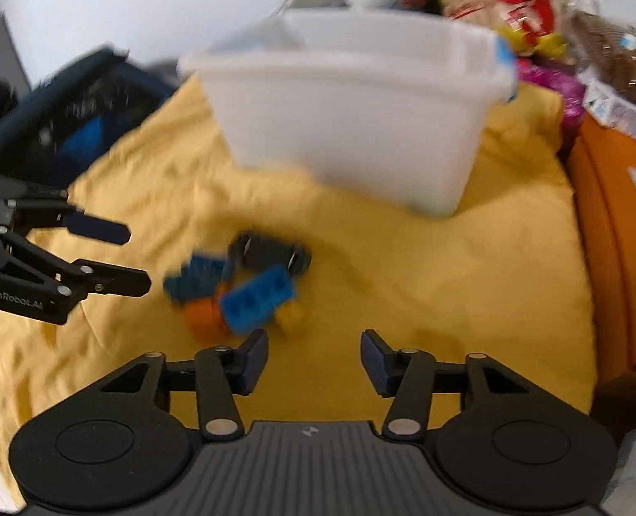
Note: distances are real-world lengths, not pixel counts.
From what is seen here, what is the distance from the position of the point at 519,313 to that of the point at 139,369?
0.229m

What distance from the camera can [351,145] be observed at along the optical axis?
0.238 meters

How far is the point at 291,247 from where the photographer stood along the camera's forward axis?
0.239 metres

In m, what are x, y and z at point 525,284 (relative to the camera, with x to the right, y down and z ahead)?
(0.162, 0.020, 0.203)

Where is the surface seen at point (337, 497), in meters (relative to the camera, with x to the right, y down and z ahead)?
(0.003, 0.038, 0.038)

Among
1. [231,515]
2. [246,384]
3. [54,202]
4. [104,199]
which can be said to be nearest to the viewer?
[231,515]

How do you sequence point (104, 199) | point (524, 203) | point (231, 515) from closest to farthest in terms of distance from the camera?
point (231, 515) < point (524, 203) < point (104, 199)

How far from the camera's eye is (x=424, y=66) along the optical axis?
150 mm

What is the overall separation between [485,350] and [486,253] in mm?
86

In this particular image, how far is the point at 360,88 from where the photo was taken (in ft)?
0.612

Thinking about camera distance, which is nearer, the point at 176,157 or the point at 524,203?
the point at 524,203

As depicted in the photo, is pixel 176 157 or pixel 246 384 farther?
pixel 176 157

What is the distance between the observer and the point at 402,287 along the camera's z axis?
8.66 inches

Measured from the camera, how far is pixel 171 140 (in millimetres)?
391

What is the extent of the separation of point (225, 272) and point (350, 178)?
0.137 m

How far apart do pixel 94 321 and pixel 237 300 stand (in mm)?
154

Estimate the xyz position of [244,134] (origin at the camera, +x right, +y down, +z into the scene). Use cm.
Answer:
(-7.2, -12.2, 28.3)

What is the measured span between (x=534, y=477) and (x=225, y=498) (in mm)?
53

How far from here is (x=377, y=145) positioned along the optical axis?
227mm

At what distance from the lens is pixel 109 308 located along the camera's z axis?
233 millimetres

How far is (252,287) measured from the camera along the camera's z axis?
8.21 inches

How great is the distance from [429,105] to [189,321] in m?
0.212
